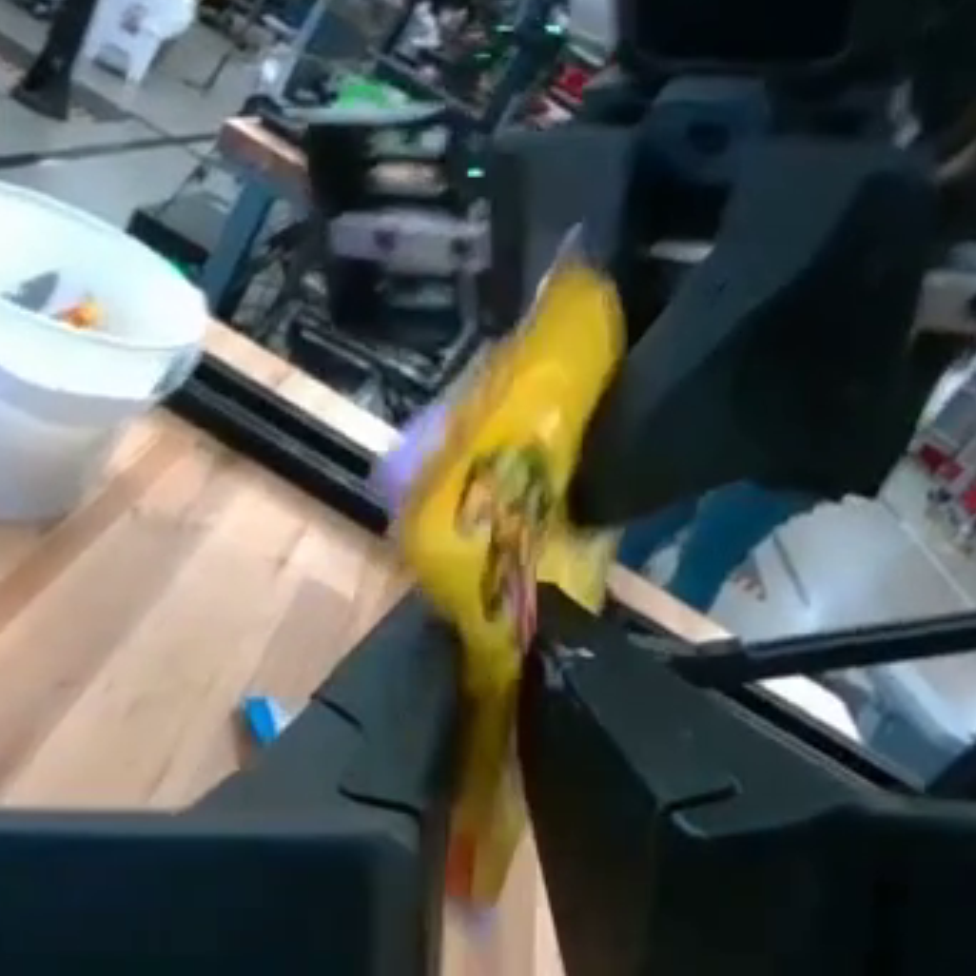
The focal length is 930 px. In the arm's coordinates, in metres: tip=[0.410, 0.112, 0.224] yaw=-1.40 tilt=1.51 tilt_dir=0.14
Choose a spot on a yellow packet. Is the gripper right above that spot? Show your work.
Yellow packet: at (506, 506)
Spot straight below the gripper: (491, 631)
Error right in the picture: about -0.009 m
Error up in the picture: about -0.008 m, after correcting for the viewing angle (in raw pixels, the point is above the landing spot)
Picture right, in the arm's axes = (cos(yaw), sin(yaw)) = (cos(-1.40), sin(-1.40)) = (0.170, -0.985)
Picture up, in the arm's axes = (-sin(yaw), cos(yaw)) = (0.985, 0.170)
Move = error right * picture right + error up * picture up = -0.009 * (0.170, -0.985) + (-0.008) * (0.985, 0.170) = (-0.009, 0.008) m
Goal = tip + move = (0.410, 0.112) + (-0.009, 0.008) = (0.401, 0.120) m
Length of the move = sqrt((-0.009)^2 + 0.008^2) = 0.012 m
Lined up (within 0.02 m)? 0.012 < 0.02, so yes
